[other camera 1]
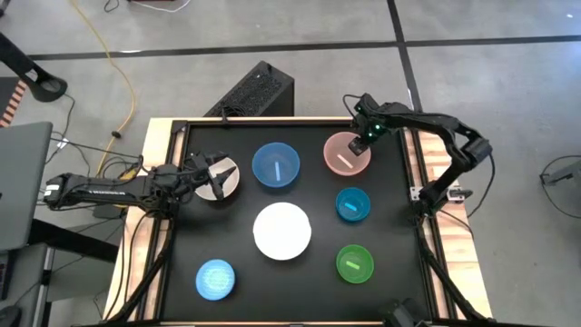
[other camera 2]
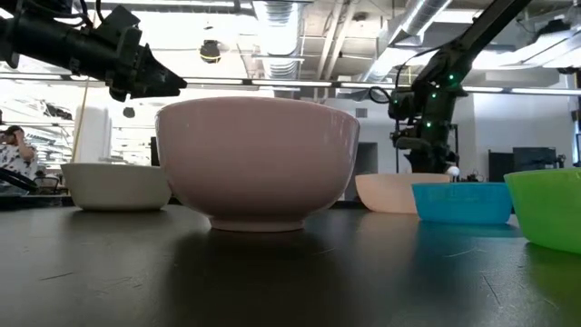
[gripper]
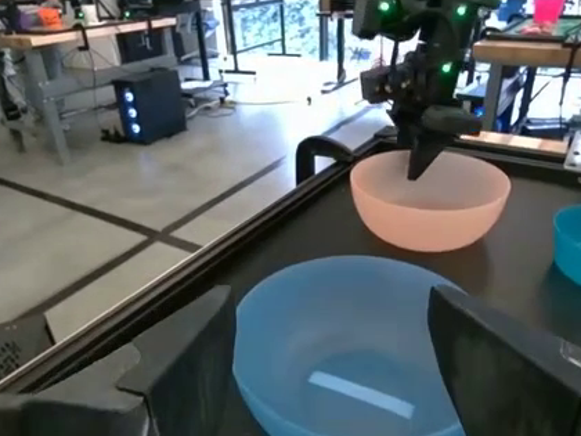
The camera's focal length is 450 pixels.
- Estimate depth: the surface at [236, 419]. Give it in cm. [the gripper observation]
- 31 cm.
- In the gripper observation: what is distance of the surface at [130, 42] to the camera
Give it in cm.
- 348 cm from the camera.
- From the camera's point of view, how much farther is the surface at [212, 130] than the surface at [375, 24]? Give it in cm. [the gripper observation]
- Something like 296 cm.
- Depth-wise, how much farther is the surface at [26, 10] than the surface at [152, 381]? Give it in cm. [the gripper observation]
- Just about 274 cm.
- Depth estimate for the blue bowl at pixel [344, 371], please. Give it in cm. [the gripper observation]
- Depth: 34 cm.
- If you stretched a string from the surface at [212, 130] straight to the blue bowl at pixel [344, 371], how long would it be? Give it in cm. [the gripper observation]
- Roughly 323 cm in a straight line.
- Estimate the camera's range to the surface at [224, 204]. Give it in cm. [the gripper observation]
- The depth is 230 cm.
